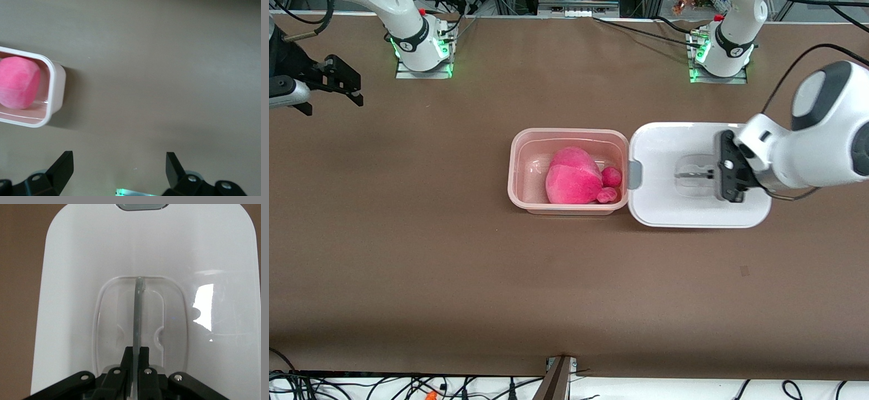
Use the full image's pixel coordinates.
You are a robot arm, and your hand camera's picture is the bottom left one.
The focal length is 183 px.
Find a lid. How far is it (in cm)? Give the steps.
Pixel: (147, 244)
Endpoints: (40, 289), (260, 295)
Span in the image = √((260 - 40)² + (295 - 289)²) = 220 px
Actual span ≈ 21.2 cm
Distance from the camera = focal length · actual span / span in the image = 183 · 21.2 / 220 = 17.6 cm
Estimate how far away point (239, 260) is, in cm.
17.2
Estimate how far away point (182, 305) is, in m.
0.178
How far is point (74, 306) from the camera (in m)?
0.184
